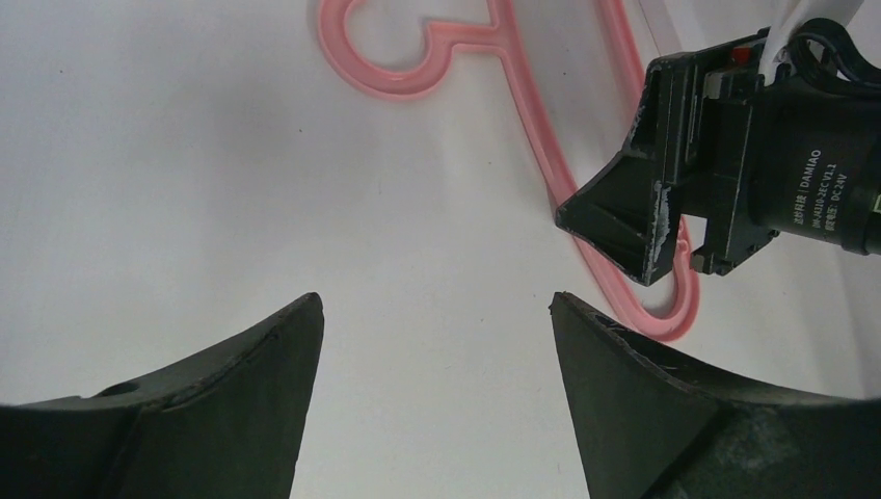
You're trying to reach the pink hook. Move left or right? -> Confirmed: right.
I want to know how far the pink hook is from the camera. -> Maybe 29.1 cm.
